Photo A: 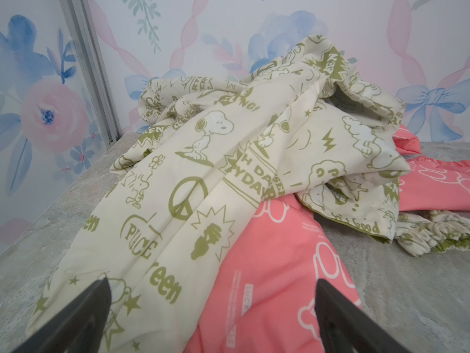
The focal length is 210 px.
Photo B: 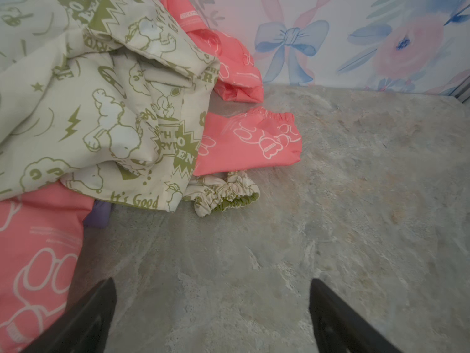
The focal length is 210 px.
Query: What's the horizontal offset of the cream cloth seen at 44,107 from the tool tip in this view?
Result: Maybe 4.8 inches to the left.
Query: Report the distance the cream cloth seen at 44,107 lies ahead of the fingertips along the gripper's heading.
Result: That'd be 3.9 inches.
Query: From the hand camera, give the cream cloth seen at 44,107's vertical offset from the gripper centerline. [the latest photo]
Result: Nudge it 2.2 inches up.
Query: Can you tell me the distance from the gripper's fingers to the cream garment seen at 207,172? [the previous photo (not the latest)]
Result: It measures 3.0 inches.
